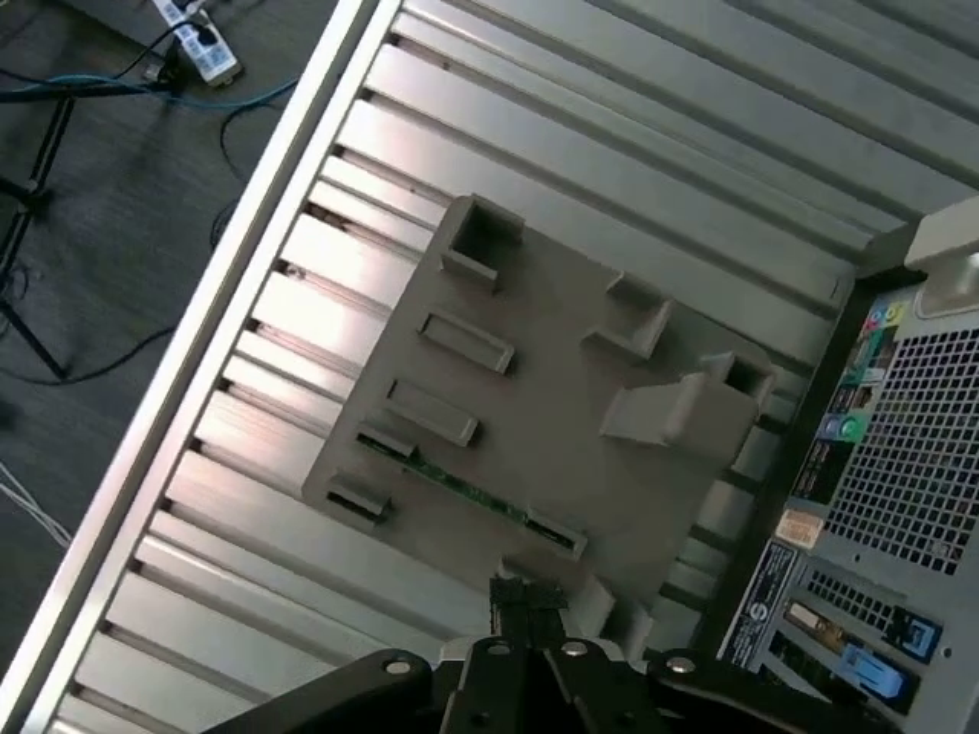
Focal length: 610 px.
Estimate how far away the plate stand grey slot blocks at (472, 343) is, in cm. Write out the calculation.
True size: about 5.4 cm
Endpoints: (427, 320), (509, 363)
Size in the image = sqrt((509 - 427)^2 + (363 - 320)^2) = 93 px
Distance from the camera = focal length * true size / size in the image = 610 * 5.4 / 93 = 35.4 cm
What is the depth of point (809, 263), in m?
0.378
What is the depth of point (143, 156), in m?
1.195
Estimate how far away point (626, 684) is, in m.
0.099
